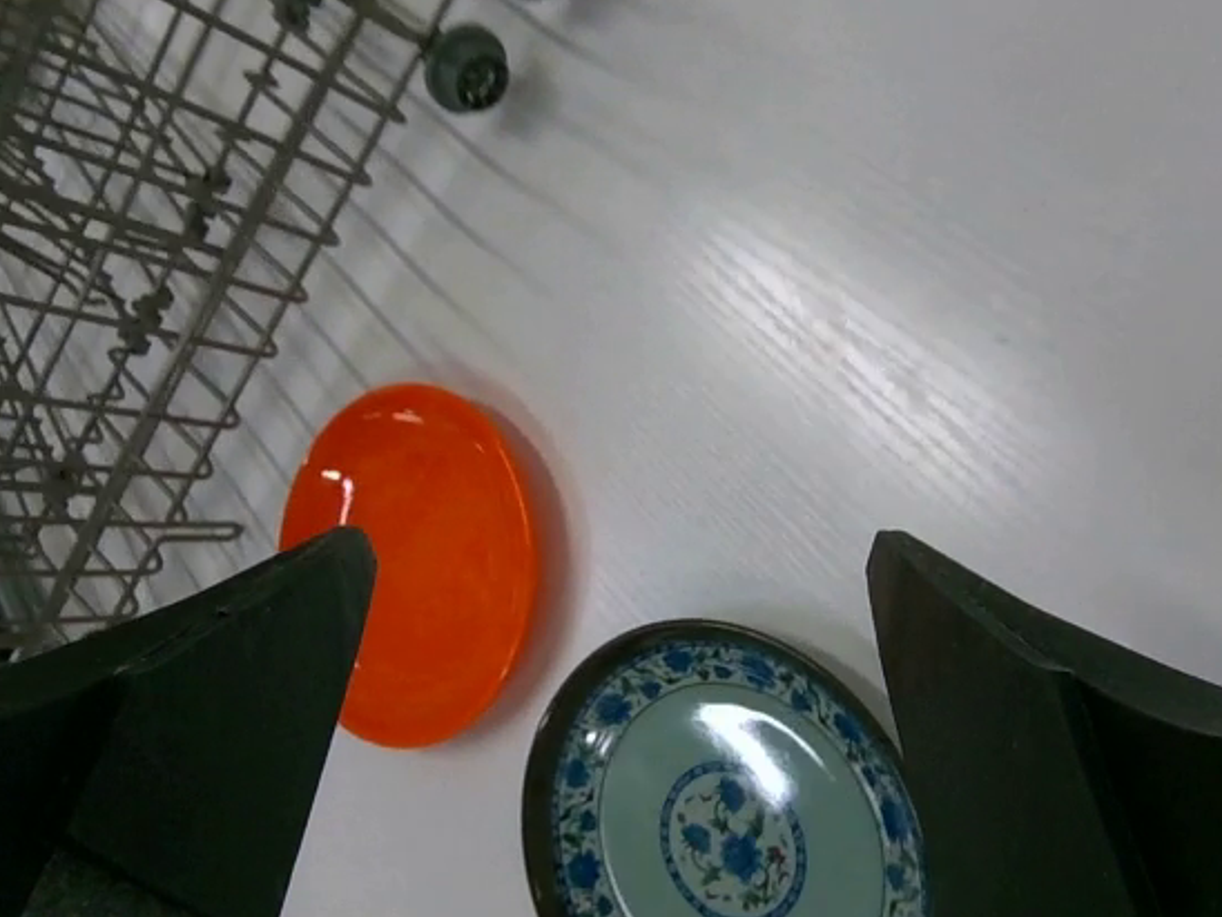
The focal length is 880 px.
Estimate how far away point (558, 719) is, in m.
0.32
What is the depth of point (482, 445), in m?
0.35
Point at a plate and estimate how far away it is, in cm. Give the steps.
Position in the image: (411, 465)
Edges: (362, 397), (473, 722)
Size in pixels = √((473 - 362)² + (722 - 397)²) = 343 px
Physical size ≈ 14.7 cm
Distance from the camera = focal length · physical size / size in pixels = 880 · 14.7 / 343 = 37.7 cm
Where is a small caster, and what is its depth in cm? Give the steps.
Position in the image: (464, 65)
Edges: (424, 69), (507, 69)
Size in pixels = 507 - 424 = 83 px
Physical size ≈ 3.3 cm
Distance from the camera = focal length · physical size / size in pixels = 880 · 3.3 / 83 = 35.0 cm
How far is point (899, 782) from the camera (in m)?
0.25
